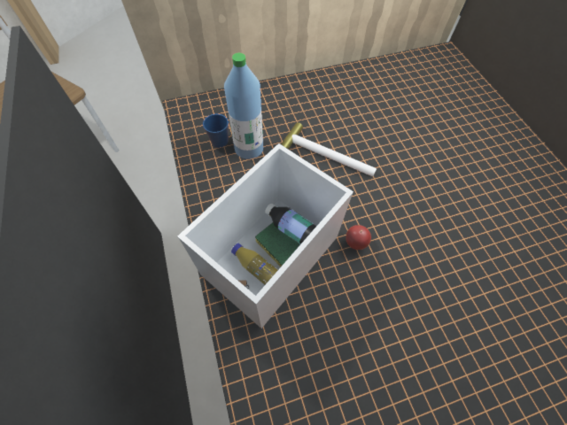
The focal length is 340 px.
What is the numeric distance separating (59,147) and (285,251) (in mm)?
640

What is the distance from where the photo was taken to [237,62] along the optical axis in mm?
759

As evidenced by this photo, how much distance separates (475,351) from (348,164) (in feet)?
1.84

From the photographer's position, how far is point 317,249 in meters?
0.76

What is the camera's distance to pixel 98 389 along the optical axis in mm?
732

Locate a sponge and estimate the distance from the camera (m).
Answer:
[276,243], 0.842 m

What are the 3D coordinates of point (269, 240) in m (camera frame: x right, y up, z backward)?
(-0.034, -0.070, -0.846)

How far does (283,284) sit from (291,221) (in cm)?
17.7

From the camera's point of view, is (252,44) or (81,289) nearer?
(81,289)

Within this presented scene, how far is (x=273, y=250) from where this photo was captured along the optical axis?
0.83 meters

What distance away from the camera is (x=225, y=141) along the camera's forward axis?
1.02 metres

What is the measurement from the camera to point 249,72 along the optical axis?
793 mm

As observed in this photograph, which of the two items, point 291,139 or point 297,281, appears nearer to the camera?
point 297,281

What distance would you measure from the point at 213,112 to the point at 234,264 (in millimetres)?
539

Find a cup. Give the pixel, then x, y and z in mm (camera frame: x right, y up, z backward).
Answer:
(216, 126), at (-203, 263, -1026)

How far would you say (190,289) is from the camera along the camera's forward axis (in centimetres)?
169.9

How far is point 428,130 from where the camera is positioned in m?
1.08

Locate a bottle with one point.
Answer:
(244,109)

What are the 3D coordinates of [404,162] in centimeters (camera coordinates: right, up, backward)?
(36.4, 15.1, -101.5)

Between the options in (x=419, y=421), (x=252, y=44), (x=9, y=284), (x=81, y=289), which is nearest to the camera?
(x=9, y=284)
